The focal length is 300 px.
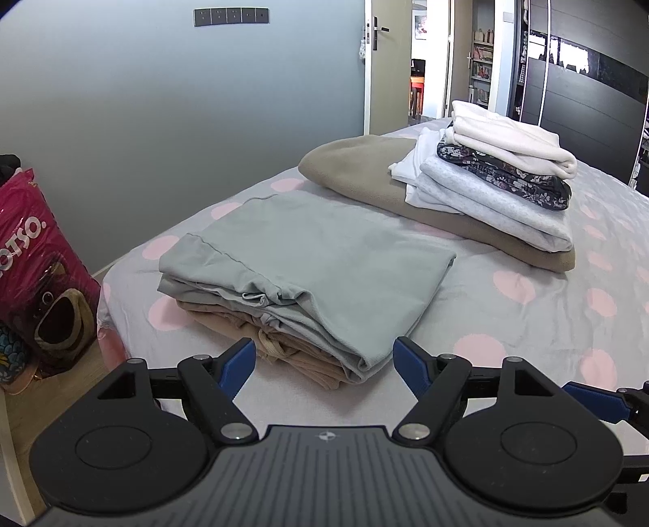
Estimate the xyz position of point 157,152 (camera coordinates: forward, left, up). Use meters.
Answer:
(1.063, 0.708, 0.503)

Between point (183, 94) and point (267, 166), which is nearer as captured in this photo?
point (183, 94)

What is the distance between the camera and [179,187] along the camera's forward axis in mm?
1222

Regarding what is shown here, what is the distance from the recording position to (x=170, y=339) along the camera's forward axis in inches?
12.62

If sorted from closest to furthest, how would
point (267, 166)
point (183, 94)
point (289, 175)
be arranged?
1. point (289, 175)
2. point (183, 94)
3. point (267, 166)

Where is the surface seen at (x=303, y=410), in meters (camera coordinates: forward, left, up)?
(0.258, 0.021, -0.128)

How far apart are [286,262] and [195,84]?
120.3cm

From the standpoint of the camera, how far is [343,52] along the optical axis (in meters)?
1.525

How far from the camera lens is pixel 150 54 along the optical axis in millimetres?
817

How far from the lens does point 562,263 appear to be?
14.12 inches

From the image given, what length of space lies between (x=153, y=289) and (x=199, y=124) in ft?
3.516

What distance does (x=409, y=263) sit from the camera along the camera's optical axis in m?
0.324

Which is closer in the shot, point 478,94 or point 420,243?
point 420,243

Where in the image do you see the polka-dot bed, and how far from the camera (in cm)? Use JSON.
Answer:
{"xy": [527, 316], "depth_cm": 32.4}

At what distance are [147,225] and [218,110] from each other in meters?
0.613

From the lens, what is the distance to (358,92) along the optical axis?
1763 millimetres

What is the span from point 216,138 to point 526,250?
132.2 centimetres

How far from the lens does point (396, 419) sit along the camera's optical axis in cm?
24.5
